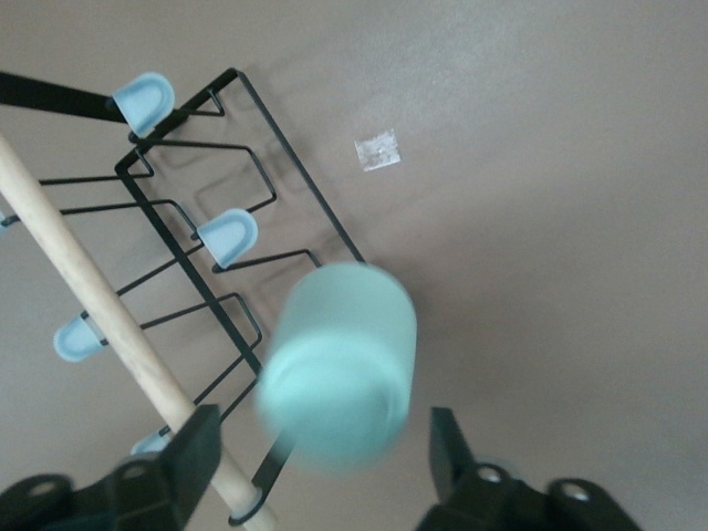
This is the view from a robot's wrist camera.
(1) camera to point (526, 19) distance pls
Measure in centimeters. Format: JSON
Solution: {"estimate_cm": 27.7}
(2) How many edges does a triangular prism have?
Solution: Nine edges
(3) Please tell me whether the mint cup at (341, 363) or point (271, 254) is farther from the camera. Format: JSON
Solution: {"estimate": "point (271, 254)"}
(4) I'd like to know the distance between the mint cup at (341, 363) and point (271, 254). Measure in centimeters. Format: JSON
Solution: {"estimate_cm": 17.5}
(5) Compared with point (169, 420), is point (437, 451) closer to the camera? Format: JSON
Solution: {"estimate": true}
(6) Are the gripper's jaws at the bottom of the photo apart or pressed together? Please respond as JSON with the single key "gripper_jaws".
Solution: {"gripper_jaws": "apart"}
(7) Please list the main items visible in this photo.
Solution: Black wire rack, cup, wooden rod, clear tape, gripper jaws
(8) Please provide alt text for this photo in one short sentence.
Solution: A mint-coloured cup and a black wire rack with light blue tips are seen from a gripper's camera above a plain surface.
